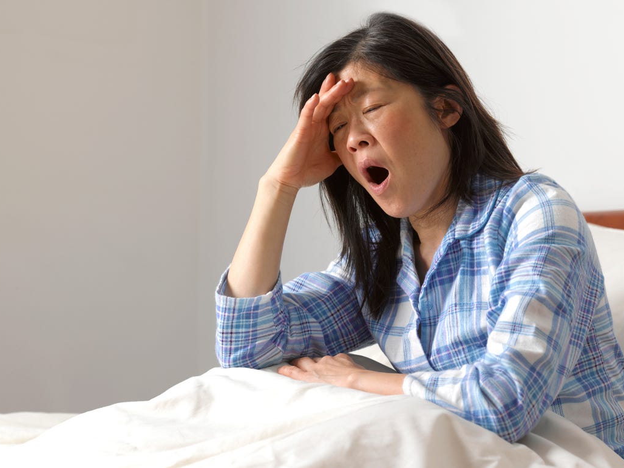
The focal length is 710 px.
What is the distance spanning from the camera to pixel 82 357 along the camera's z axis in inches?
105

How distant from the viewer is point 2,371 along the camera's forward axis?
252cm

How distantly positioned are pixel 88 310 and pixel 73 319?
64 millimetres

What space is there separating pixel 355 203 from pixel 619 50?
29.5 inches

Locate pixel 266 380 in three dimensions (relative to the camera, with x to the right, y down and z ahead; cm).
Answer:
(-6, 20, 98)

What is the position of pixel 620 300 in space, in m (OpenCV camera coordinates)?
(0.58, 0.13, 1.33)

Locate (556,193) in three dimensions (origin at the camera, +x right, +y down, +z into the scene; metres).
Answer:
(0.35, -0.06, 1.00)

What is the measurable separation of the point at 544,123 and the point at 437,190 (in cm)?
72

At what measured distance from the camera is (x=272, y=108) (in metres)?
2.62

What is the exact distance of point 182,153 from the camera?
291cm

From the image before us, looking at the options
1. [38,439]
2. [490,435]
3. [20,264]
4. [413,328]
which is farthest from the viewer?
[20,264]

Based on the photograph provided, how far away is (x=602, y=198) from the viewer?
167 cm

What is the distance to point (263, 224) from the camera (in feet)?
4.13

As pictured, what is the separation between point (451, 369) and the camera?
3.47 feet

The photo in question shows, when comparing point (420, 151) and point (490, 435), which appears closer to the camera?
point (490, 435)

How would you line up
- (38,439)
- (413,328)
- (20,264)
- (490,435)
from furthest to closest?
(20,264)
(413,328)
(38,439)
(490,435)

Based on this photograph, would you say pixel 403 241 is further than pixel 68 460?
Yes

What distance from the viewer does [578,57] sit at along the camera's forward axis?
1.67 metres

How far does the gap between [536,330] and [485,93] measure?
1128mm

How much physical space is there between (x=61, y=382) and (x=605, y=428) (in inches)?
83.6

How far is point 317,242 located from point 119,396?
3.36 feet

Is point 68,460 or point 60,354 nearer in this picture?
point 68,460

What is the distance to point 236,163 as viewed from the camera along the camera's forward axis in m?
2.80
